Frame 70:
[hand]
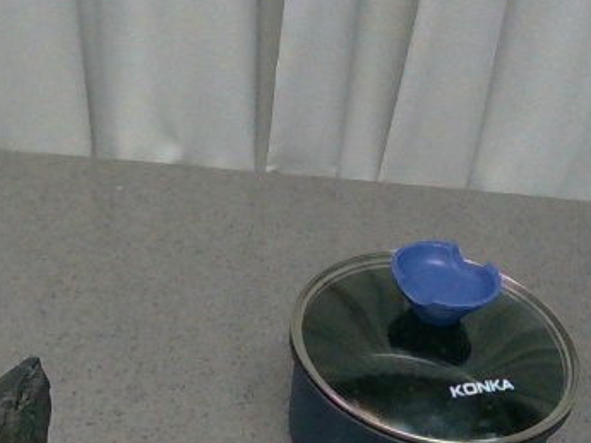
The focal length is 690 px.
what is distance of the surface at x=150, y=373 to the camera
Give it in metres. 0.474
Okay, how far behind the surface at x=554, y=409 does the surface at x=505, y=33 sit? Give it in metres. 0.333
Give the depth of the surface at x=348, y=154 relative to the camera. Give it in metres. 0.756
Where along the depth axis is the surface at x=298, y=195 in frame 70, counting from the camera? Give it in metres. 0.720
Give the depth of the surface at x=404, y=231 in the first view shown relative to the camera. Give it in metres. 0.677
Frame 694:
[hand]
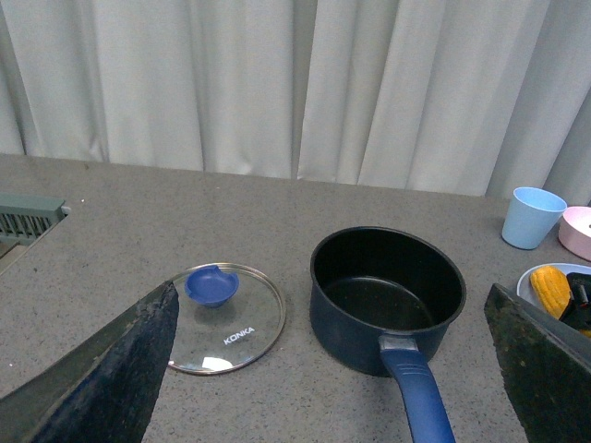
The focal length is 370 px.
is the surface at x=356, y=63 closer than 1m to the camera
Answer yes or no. Yes
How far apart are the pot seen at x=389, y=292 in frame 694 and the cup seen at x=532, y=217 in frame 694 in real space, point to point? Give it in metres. 0.276
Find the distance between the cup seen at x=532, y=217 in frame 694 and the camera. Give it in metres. 0.565
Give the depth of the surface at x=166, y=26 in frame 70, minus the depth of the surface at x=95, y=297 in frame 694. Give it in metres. 0.227
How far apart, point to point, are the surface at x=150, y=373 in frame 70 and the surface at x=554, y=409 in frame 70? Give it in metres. 0.265
